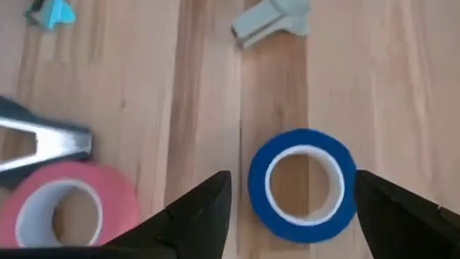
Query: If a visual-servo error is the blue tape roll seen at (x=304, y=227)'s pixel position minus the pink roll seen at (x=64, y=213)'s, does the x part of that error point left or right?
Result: Right
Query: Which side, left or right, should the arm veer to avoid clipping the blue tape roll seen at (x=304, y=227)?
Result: Left
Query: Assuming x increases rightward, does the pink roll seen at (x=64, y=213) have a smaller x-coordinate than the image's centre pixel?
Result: Yes
